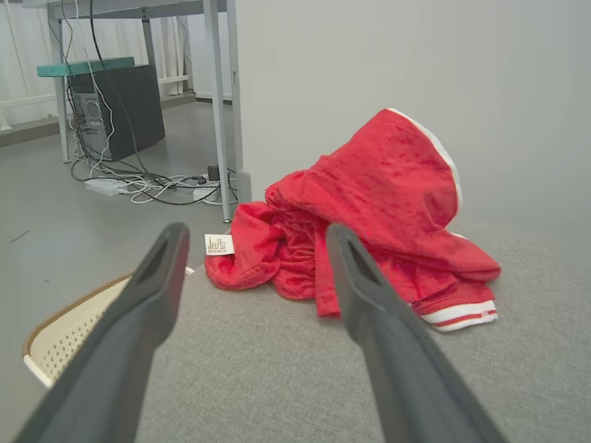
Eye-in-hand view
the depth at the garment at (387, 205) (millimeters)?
285 millimeters.
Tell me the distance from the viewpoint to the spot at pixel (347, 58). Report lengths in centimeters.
75.1 centimeters.
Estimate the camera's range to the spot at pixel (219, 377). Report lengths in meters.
0.256 meters.
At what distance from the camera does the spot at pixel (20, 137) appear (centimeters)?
225.3 centimeters.
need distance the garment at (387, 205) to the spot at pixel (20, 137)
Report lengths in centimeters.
281.8 centimeters.
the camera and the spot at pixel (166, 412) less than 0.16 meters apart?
No.
